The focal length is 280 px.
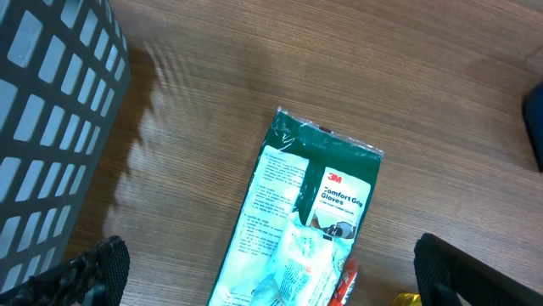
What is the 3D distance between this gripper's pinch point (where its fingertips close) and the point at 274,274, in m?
0.20

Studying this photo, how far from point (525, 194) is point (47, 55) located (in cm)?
50.7

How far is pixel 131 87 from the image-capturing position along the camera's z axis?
0.30 m

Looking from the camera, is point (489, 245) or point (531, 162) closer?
point (489, 245)

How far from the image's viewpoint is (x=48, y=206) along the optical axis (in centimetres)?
20.2

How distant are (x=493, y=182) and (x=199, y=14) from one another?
421 mm

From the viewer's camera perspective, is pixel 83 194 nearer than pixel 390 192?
Yes

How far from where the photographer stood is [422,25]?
1.193 feet

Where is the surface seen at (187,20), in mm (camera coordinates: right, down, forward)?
(-100, -156, 323)

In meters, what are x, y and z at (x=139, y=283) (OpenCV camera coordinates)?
(-0.137, 0.133, 0.280)

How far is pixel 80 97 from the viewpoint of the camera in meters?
0.20

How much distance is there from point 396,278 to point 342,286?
93 millimetres

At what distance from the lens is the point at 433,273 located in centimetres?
8.2

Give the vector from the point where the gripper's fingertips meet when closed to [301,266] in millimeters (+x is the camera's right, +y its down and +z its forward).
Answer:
(28, 73, 164)

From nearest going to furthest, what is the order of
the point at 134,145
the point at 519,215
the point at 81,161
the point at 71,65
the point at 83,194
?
the point at 71,65 < the point at 81,161 < the point at 83,194 < the point at 134,145 < the point at 519,215

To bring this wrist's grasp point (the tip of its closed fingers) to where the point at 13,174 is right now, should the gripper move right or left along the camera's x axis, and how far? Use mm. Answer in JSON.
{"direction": "left", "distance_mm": 146}

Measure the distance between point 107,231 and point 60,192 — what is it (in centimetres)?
8.5

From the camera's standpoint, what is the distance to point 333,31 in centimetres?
34.6

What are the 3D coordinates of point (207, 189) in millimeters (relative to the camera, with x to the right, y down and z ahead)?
(-71, 39, 301)

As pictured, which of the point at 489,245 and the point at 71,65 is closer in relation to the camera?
the point at 71,65

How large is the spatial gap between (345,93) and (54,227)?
0.32 m

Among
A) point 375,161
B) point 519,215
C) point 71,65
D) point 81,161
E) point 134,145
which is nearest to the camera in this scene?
point 71,65

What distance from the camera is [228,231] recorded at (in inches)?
11.74

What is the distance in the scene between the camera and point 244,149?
12.28 inches

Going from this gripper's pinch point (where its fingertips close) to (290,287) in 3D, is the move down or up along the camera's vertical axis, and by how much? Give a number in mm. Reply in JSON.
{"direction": "down", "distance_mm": 94}

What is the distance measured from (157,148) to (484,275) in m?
0.29

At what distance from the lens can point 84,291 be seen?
0.07 metres
